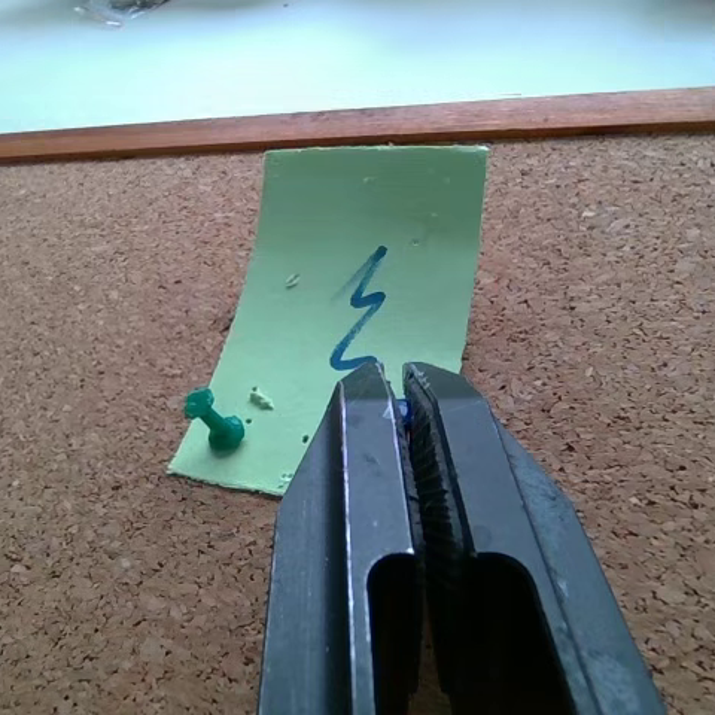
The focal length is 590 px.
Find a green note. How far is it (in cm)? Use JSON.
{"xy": [365, 253], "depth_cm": 12.9}
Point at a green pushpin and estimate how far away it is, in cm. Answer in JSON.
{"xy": [227, 431], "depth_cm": 11.1}
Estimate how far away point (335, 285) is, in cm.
12.9
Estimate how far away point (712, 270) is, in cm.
11.8
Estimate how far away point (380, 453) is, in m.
0.07
